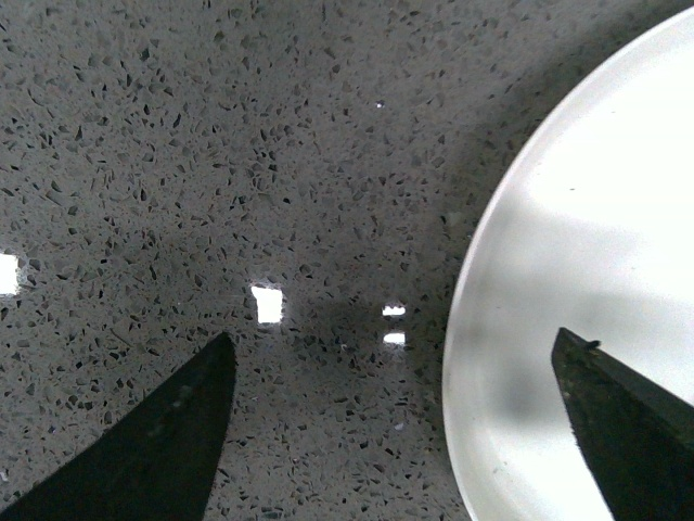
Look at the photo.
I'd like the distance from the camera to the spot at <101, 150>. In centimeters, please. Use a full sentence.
The spot at <101, 150> has a depth from the camera of 10.8 centimeters.
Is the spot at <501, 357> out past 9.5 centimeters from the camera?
yes
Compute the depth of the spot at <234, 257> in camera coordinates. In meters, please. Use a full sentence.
The range from the camera to the spot at <234, 257> is 0.113 meters.
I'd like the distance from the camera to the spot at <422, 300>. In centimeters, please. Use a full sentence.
The range from the camera to the spot at <422, 300> is 11.8 centimeters.
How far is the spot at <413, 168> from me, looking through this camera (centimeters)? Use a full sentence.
The spot at <413, 168> has a depth from the camera of 11.4 centimeters.
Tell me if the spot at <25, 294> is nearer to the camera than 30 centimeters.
yes
